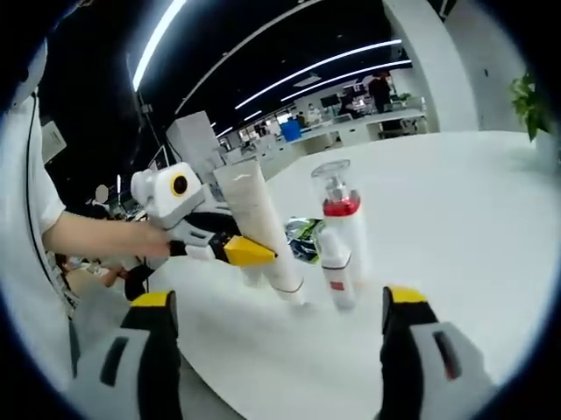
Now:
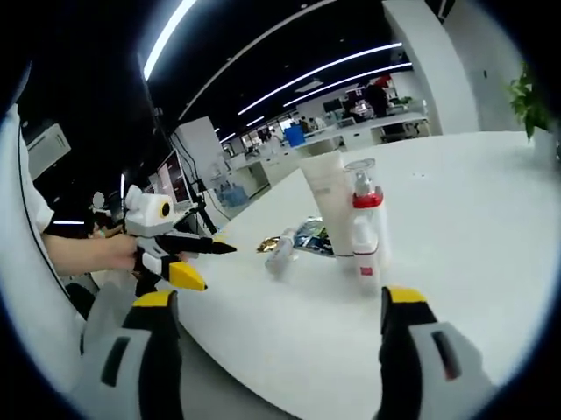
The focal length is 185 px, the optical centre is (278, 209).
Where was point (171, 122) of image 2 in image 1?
[167, 117]
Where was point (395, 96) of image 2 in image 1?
[394, 93]
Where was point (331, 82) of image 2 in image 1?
[329, 78]
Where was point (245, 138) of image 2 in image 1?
[243, 132]
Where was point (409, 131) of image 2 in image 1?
[407, 128]
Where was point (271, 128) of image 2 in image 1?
[268, 122]
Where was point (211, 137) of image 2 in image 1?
[207, 132]
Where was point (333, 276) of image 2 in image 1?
[310, 286]
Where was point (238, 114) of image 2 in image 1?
[235, 108]
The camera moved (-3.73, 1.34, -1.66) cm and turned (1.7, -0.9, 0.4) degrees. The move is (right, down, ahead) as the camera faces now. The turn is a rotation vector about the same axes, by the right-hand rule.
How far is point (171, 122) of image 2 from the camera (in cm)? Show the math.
In image 1: (167, 117)
Lens distortion: too large to triangulate
Depth ≈ 386.6 cm
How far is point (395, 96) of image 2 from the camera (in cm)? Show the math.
In image 1: (394, 93)
Lens distortion: too large to triangulate
Depth ≈ 389.6 cm
